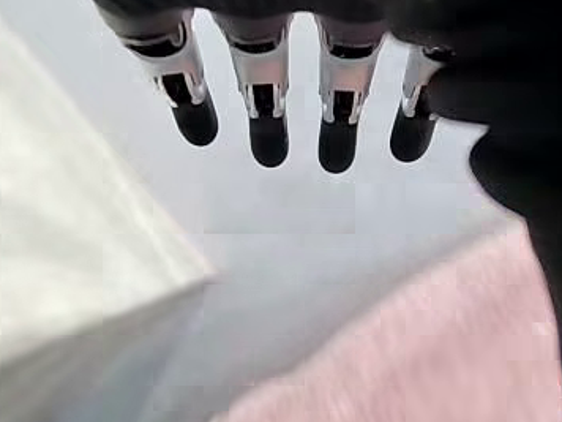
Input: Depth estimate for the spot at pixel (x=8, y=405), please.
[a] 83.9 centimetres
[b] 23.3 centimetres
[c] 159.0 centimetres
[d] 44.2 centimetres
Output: b
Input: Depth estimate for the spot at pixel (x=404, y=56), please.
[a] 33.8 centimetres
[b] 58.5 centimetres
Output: a
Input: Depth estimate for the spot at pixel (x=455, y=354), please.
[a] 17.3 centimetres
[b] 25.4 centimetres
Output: b
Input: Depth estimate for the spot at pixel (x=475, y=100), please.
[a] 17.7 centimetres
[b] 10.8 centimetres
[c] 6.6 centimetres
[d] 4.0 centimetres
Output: c
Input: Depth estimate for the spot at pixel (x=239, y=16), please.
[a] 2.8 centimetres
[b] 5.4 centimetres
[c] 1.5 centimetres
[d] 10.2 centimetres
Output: d
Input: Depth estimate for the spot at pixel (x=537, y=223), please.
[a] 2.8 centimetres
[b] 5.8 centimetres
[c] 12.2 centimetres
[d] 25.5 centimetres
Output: b
